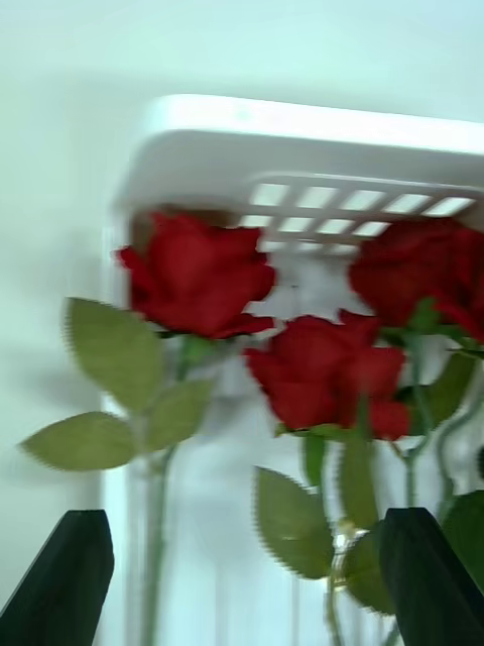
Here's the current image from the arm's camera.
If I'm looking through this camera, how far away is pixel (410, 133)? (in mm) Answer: 167 millimetres
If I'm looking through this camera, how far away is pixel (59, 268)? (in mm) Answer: 255 millimetres
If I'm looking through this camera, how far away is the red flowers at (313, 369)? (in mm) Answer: 208 millimetres
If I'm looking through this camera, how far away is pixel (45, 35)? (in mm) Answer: 258 millimetres
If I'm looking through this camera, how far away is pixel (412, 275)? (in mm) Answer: 214 millimetres
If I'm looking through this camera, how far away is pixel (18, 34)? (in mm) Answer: 256 millimetres
